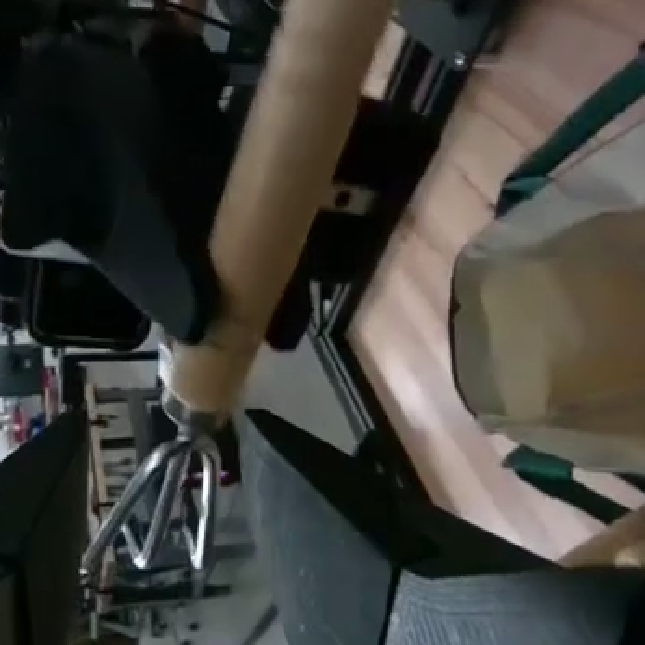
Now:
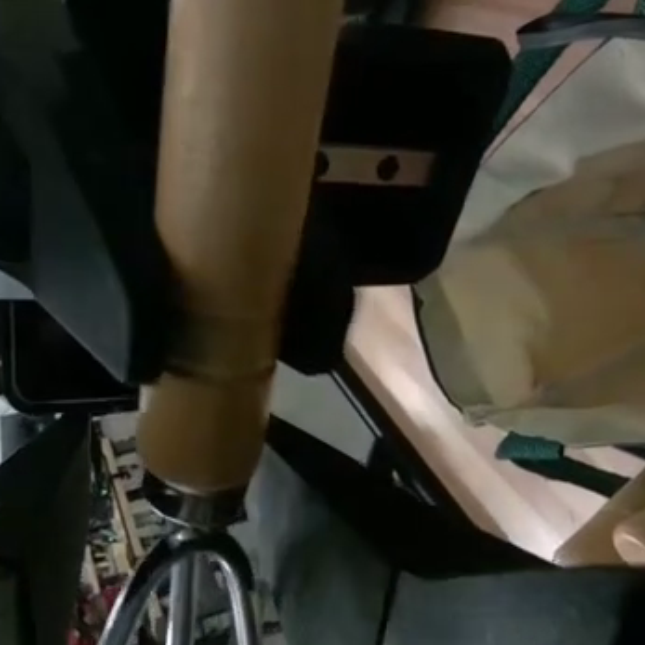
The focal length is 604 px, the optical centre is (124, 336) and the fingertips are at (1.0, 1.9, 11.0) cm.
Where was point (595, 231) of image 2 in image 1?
[642, 265]
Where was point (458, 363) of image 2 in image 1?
[481, 371]
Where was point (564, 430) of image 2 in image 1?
[576, 451]
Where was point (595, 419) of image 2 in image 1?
[608, 446]
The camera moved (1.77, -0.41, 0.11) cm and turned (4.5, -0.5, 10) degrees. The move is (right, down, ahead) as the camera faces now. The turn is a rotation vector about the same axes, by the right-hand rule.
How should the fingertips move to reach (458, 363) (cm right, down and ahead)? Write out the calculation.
In image 1: (481, 371)
Lens distortion: small
Without the rotation = (481, 371) rotated by (-4.5, 0.5, -10) degrees = (494, 355)
Disparity in x = 494 - 458 = 36 px
Pixels from centre = 494 - 124 = 370 px
Depth = (focal length * move right - pixels from centre * move ahead) / disparity = (604 * 1.77 - 370 * 0.11) / 36 = (1069.08 - 40.7) / 36 = 1028.38 / 36 = 28.6 cm
Right of the camera = (x - centre x) * depth / focal length = (458 - 124) * 28.6 / 604 = 15.8 cm
Down from the camera = (y - centre y) * depth / focal length = (363 - 336) * 28.6 / 604 = 1.3 cm
From the fingertips = (right, down, depth) - fingertips = (15.8, 1.3, 28.6) - (1.0, 1.9, 11.0) = (14.8, -0.6, 17.6) cm
Between the fingers? no
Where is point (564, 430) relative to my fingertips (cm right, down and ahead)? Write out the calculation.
In image 1: (576, 451)
Lens distortion: small
Without the rotation = (576, 451) rotated by (-4.5, 0.5, -10) degrees = (608, 419)
Disparity in x = 608 - 564 = 44 px
Pixels from centre = 608 - 124 = 484 px
Depth = (focal length * move right - pixels from centre * move ahead) / disparity = (604 * 1.77 - 484 * 0.11) / 44 = (1069.08 - 53.24) / 44 = 1015.84 / 44 = 23.1 cm
Right of the camera ~ 17.0 cm
Down from the camera ~ 3.7 cm
From the fingertips = (right, down, depth) - fingertips = (17.0, 3.7, 23.1) - (1.0, 1.9, 11.0) = (16.0, 1.8, 12.1) cm
Between the fingers? no
